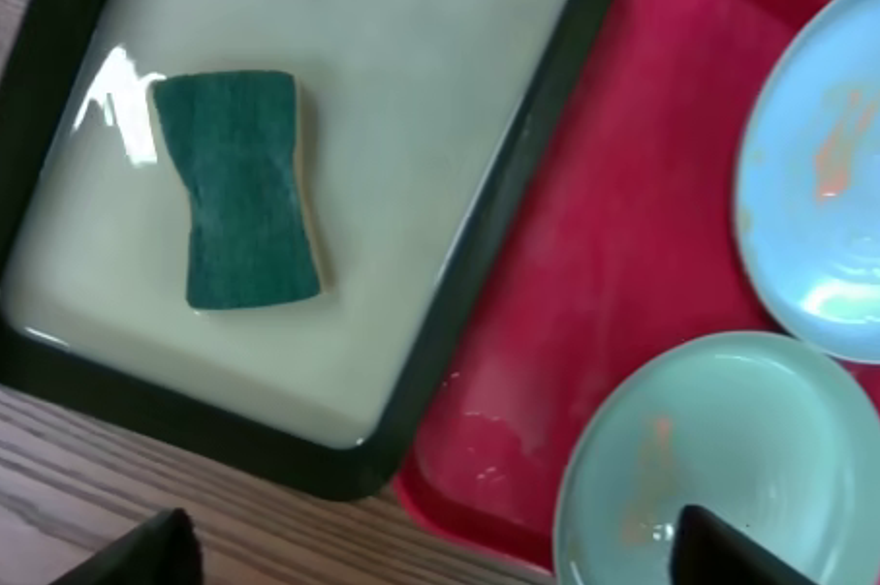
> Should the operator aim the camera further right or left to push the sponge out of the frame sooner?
Right.
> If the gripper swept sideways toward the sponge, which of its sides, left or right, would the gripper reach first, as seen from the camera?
Right.
